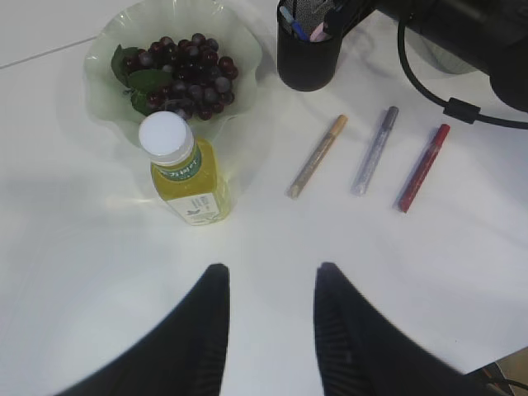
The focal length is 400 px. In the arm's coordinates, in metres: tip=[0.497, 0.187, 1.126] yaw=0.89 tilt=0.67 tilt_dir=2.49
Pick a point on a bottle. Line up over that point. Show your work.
Bottle: pixel (186, 173)
Where the gripper would land: (272, 306)
Offset right in the image ≈ -0.075 m
Offset up in the image ≈ 0.107 m
Image right, in the arm's axes = (cos(yaw), sin(yaw)) = (cos(0.89), sin(0.89)) = (0.629, 0.777)
Image up, in the arm's axes = (-sin(yaw), cos(yaw)) = (-0.777, 0.629)
Move = offset right × image right + offset up × image up = -0.075 × (0.629, 0.777) + 0.107 × (-0.777, 0.629) = (-0.130, 0.009) m
Target = tip + move = (0.497, 0.187) + (-0.130, 0.009) = (0.367, 0.196) m
Distance to move = √((-0.130)² + 0.009²) = 0.130 m
Lined up already (within 0.02 m)? 0.130 ≥ 0.02, so no
